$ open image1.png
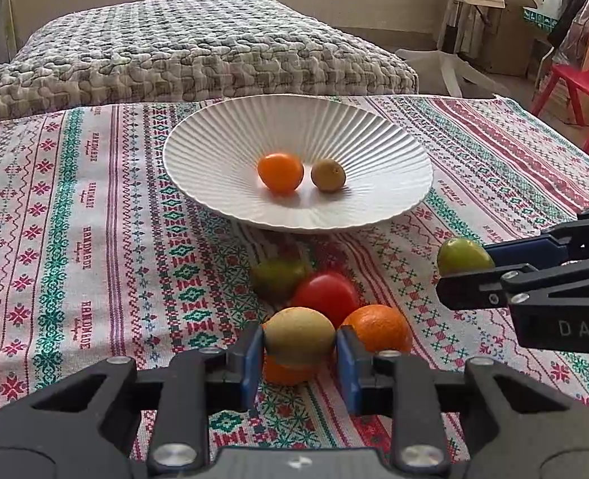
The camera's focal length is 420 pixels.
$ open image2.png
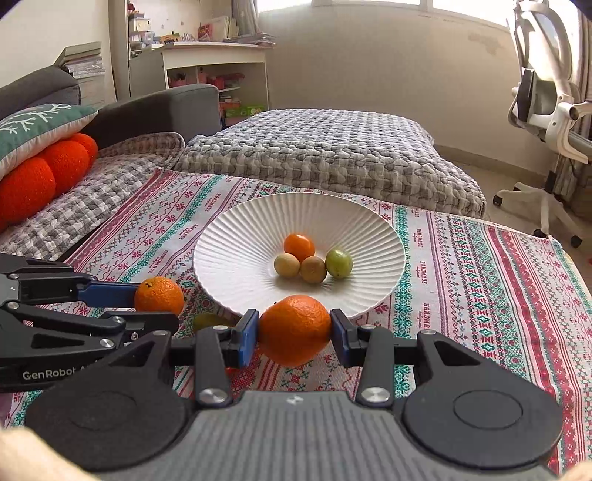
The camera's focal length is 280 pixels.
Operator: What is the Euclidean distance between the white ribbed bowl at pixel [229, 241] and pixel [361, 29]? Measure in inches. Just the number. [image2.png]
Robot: 72.5
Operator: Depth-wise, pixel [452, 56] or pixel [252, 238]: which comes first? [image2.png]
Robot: pixel [252, 238]
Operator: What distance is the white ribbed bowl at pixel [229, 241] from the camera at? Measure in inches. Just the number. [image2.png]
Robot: 11.7
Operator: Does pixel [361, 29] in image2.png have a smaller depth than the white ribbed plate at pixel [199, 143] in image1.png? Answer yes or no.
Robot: No
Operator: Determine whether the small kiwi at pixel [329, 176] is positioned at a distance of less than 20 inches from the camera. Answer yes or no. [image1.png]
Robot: Yes
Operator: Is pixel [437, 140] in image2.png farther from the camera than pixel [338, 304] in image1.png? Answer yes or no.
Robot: Yes
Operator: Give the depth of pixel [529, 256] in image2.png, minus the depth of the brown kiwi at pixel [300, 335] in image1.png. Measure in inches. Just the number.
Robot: 6.2
